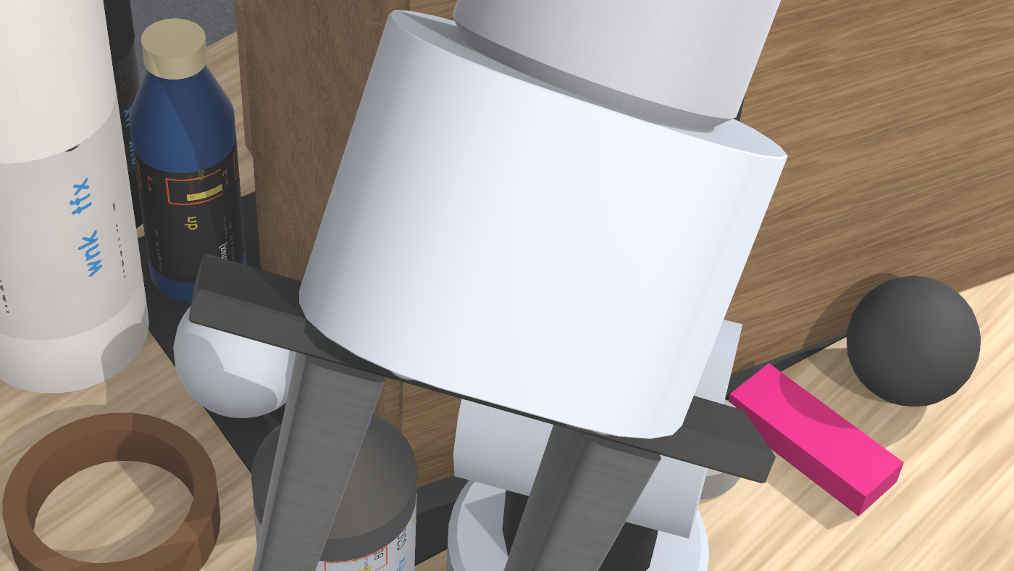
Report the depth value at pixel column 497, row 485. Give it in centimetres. 68
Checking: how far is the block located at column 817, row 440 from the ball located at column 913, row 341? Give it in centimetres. 7
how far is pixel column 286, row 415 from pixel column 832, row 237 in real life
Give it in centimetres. 57
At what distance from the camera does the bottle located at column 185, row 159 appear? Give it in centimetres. 82
